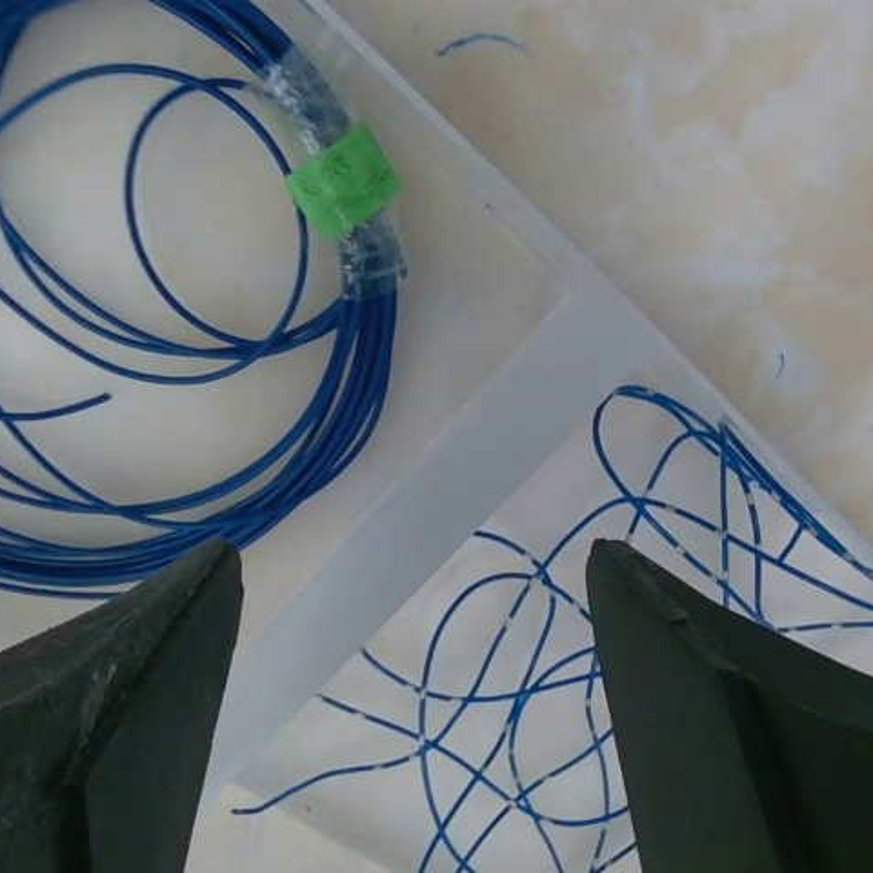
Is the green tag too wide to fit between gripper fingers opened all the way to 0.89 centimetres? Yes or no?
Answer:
yes
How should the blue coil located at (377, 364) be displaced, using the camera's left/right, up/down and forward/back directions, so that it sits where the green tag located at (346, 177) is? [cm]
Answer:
0.5 to the left / 3.5 up / 2.2 back
